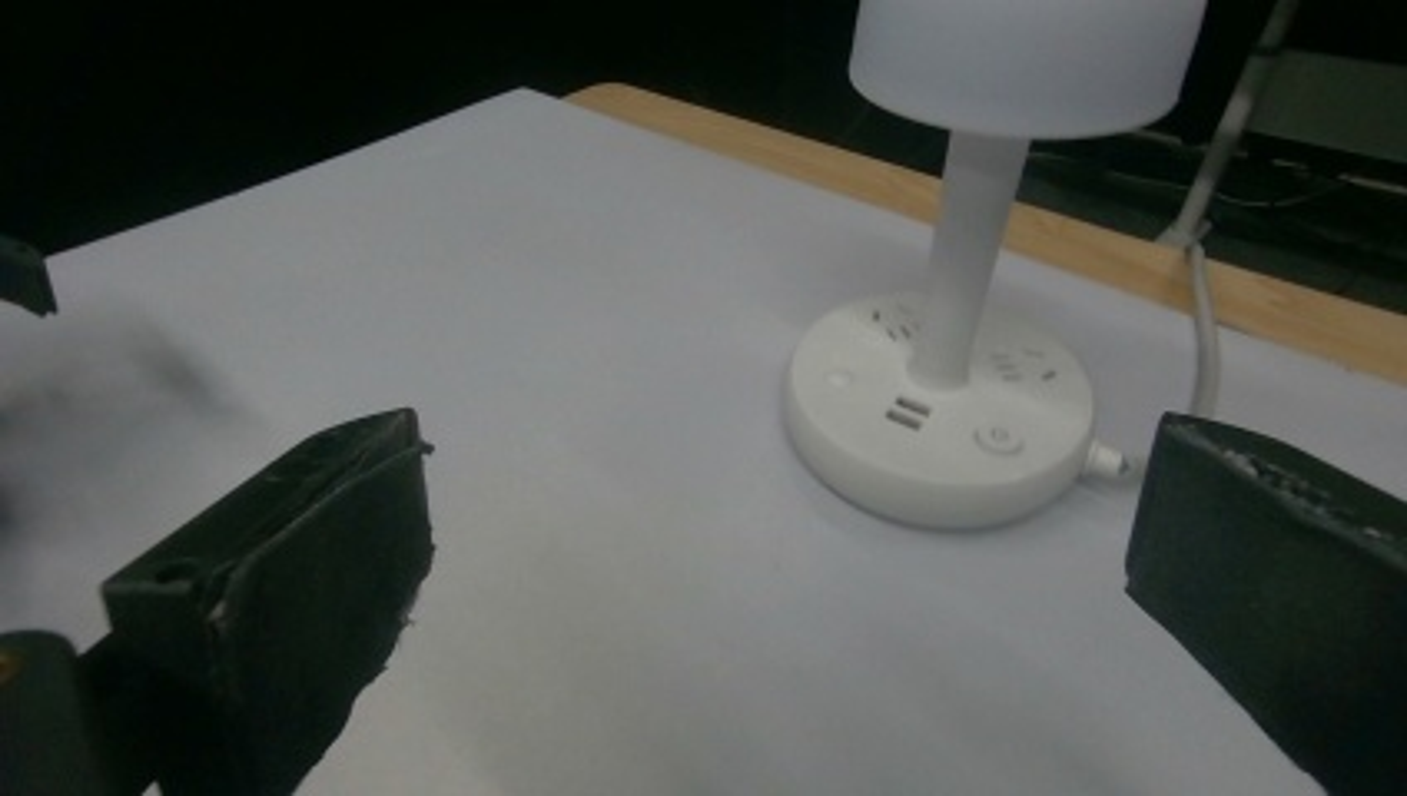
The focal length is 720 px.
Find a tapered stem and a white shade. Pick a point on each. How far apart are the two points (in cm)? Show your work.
Tapered stem: at (983, 164), depth: about 21.9 cm
White shade: at (1000, 67), depth: about 17.2 cm
Offset in the image plane: about 1.6 cm
Depth offset = 21.9 - 17.2 = 4.7 cm
Distance = sqrt(offset in the image plane^2 + depth offset^2) = sqrt(1.6^2 + 4.7^2) = 5.0 cm
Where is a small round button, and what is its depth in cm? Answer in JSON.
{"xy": [1000, 439], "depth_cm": 25.4}
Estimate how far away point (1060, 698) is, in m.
0.22
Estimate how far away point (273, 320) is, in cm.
38.0
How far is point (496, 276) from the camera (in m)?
0.40
